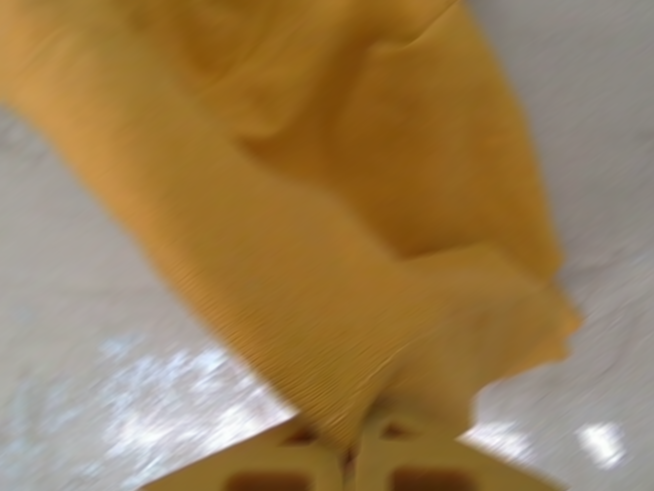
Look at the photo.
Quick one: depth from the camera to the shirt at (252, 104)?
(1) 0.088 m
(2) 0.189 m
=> 2
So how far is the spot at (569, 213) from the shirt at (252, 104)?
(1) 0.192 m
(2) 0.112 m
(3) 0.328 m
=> 2
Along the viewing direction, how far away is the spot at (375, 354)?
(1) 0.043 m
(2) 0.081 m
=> 2
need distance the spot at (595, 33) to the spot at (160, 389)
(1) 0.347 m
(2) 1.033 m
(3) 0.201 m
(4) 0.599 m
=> 3
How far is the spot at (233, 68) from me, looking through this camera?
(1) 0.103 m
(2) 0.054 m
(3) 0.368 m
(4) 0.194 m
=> 4
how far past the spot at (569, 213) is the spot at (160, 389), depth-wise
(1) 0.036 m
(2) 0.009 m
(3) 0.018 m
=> 1
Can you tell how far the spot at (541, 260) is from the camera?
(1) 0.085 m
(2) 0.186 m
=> 2
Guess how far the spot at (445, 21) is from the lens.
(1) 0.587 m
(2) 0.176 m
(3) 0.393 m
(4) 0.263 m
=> 2
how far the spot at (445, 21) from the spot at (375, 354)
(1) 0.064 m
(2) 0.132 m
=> 2
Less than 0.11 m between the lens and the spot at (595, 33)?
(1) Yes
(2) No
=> 2
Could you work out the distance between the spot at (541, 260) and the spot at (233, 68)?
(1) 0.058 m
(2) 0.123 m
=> 2
